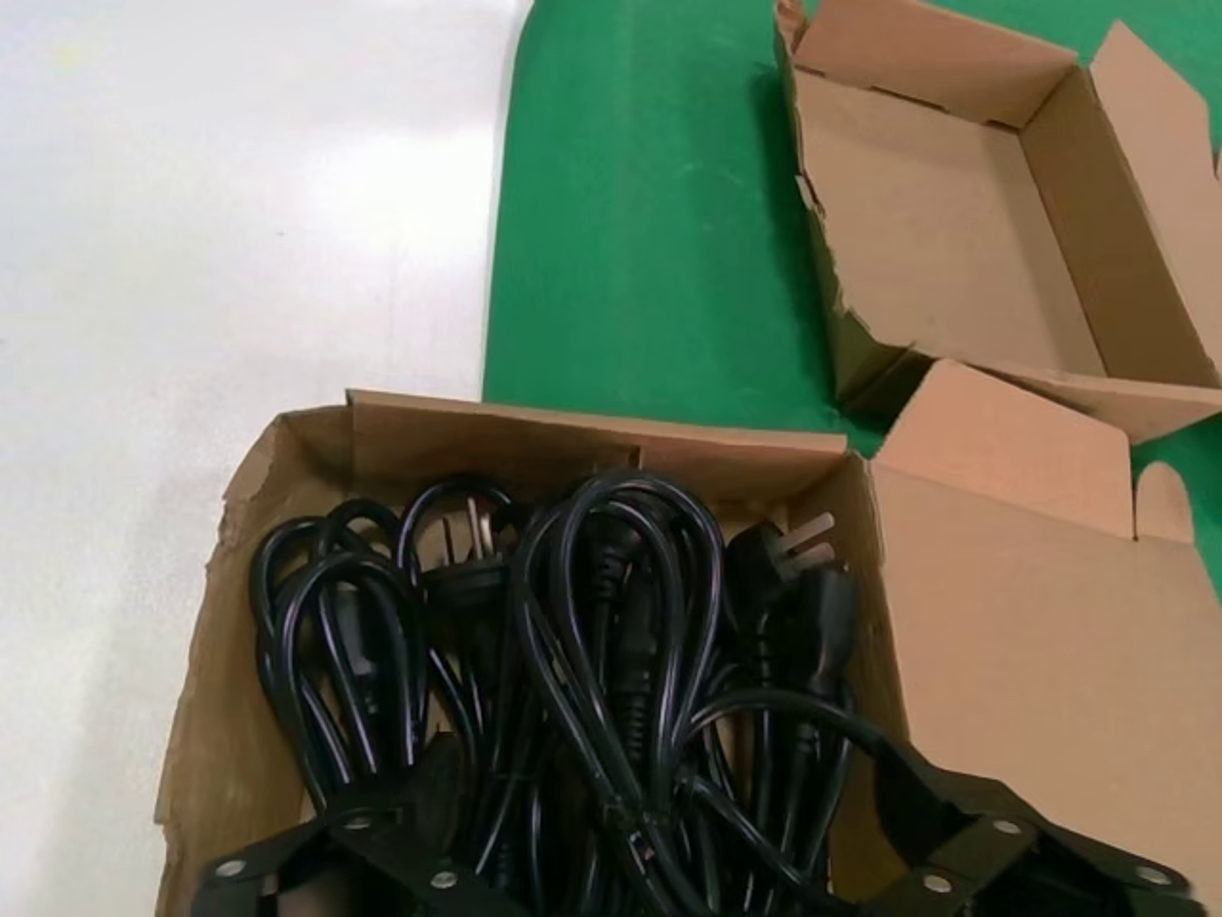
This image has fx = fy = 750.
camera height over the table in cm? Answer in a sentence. The lens's height over the table is 27.0 centimeters.
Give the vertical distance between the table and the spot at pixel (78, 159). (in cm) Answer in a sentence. Relative to the table, the height of the spot at pixel (78, 159) is 0.0 centimeters.
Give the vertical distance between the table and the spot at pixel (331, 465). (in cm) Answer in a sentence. Measured up from the table, the spot at pixel (331, 465) is at 1.7 centimeters.
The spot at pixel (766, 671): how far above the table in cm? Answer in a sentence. Measured up from the table, the spot at pixel (766, 671) is at 3.6 centimeters.
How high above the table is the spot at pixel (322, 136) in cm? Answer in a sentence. Relative to the table, the height of the spot at pixel (322, 136) is 0.0 centimeters.
